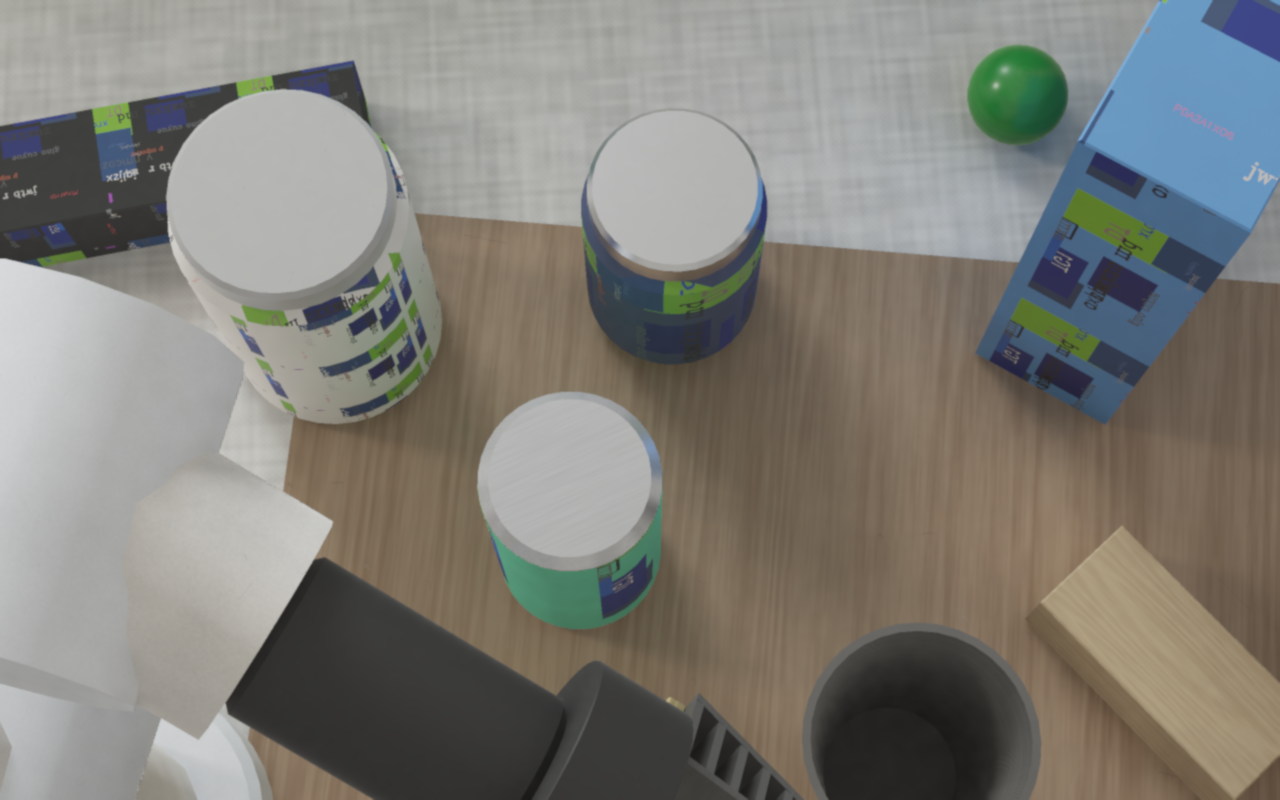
1. What's the camera depth reading for the jar near x=673, y=235?
approximately 77.7 centimeters
2. Which one's nearer, the ball near x=1017, y=94 or the can near x=573, y=508?
the can
3. How far does pixel x=657, y=342 lie from the point of view of this shot?
approximately 84.8 centimeters
4. i need the depth for pixel x=304, y=170
approximately 74.2 centimeters
5. From the camera's point of view, is pixel x=712, y=697 or the box near x=1147, y=204 farther away?
pixel x=712, y=697
6. Which of pixel x=9, y=697 or pixel x=849, y=771 is the shorter distance from the camera?
pixel x=9, y=697
